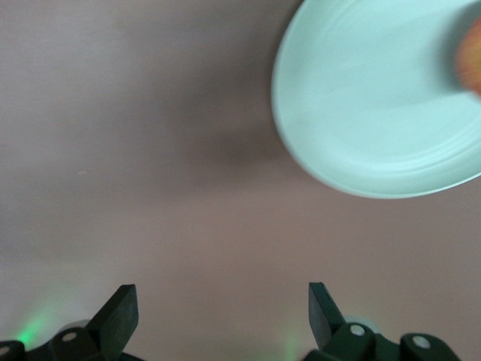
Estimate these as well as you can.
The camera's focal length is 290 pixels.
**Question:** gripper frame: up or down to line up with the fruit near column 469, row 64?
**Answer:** Move up.

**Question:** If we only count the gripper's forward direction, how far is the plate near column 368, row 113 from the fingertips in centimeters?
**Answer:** 12.4 cm more.

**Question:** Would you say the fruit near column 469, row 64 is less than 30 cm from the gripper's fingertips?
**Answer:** Yes

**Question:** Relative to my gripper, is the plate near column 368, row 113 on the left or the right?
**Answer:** Hmm, right.

